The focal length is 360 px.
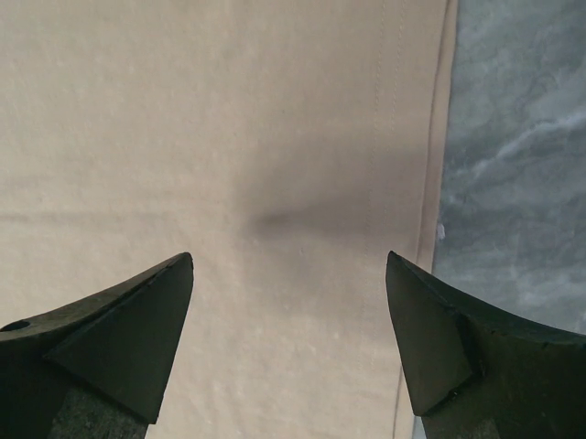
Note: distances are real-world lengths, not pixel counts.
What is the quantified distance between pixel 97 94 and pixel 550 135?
0.636 feet

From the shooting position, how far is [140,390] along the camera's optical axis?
0.10 metres

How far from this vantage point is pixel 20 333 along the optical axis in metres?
0.07

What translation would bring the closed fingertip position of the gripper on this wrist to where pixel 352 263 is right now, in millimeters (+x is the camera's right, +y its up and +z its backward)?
(30, -4, -23)

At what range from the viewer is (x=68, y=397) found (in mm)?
71

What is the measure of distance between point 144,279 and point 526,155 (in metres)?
0.15

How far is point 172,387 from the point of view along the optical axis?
0.760 feet

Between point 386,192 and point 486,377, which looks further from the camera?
point 386,192

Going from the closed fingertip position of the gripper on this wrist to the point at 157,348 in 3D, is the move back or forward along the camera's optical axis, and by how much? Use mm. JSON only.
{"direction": "back", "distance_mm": 37}

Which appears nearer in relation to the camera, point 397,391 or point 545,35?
point 545,35

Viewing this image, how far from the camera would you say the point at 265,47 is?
0.14 metres

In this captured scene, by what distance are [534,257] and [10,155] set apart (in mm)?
262

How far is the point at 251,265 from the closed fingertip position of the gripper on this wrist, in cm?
4.1

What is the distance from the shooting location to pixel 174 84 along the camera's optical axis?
0.515 ft

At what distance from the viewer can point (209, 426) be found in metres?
0.24

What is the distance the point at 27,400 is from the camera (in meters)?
0.06

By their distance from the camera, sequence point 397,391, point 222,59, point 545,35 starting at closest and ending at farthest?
point 545,35 < point 222,59 < point 397,391

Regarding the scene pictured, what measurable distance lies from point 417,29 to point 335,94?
3.7 centimetres

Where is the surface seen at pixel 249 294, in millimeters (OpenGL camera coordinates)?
(-27, -41, -192)

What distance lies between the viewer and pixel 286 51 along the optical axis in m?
0.14

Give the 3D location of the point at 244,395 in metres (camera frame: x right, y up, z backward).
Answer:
(-0.034, -0.110, -0.221)

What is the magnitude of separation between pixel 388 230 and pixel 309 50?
0.273 feet

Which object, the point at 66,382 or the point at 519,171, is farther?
the point at 519,171

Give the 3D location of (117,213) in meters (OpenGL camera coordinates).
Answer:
(-0.096, 0.002, -0.189)

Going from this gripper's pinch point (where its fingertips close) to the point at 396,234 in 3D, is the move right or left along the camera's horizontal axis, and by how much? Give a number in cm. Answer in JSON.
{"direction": "right", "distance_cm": 4.9}

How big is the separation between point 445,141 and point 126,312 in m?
0.13

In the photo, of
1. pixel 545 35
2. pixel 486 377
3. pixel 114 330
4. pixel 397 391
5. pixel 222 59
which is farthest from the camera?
pixel 397 391
